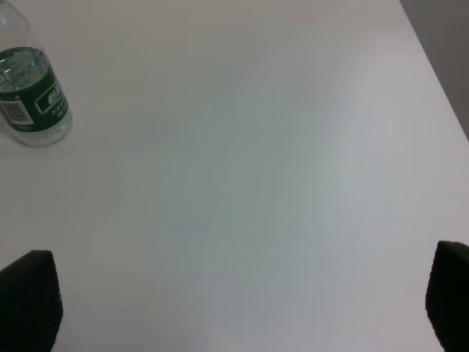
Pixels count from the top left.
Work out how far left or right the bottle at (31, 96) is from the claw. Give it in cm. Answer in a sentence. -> Relative to the jaws, the side-to-side position of the bottle at (31, 96) is 17.5 centimetres left.
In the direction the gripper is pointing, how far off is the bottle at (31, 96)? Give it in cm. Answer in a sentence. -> Looking down the gripper's axis, the fingertips are behind the bottle at (31, 96) by 27.9 centimetres.
